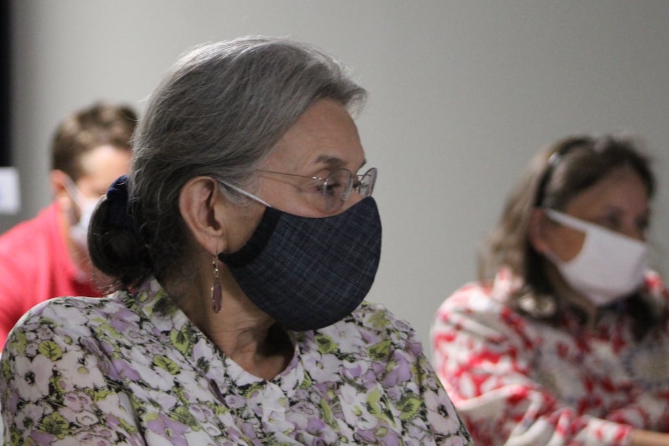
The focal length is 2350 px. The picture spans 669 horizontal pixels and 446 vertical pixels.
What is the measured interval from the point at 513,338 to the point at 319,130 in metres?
2.12

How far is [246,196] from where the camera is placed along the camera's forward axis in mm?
3076

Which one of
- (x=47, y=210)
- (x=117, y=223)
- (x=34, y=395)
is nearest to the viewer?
(x=34, y=395)

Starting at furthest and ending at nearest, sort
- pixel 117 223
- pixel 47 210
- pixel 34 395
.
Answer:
pixel 47 210, pixel 117 223, pixel 34 395

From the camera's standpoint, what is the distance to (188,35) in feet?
22.1

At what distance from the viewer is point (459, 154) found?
773 centimetres

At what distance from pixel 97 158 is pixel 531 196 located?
114 cm

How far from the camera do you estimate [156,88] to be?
3.19m

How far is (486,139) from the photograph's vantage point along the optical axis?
788cm

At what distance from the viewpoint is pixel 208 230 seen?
10.2 feet

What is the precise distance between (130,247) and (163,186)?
106 mm

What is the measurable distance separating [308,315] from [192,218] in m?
0.20

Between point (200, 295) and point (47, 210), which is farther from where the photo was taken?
point (47, 210)

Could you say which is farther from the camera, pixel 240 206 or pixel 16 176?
pixel 16 176

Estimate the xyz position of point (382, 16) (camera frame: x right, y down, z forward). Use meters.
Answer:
(0.15, -0.65, 7.38)

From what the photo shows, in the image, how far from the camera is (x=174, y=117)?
3.08 metres

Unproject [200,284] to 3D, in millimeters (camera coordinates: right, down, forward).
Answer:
(-180, 82, 3154)

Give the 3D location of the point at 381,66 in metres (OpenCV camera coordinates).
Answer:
(0.15, -0.49, 7.38)

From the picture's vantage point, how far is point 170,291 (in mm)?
3151

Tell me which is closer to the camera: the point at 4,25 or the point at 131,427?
the point at 131,427

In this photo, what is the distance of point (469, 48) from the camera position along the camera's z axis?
781 centimetres

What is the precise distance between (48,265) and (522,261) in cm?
130

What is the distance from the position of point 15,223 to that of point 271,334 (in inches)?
132
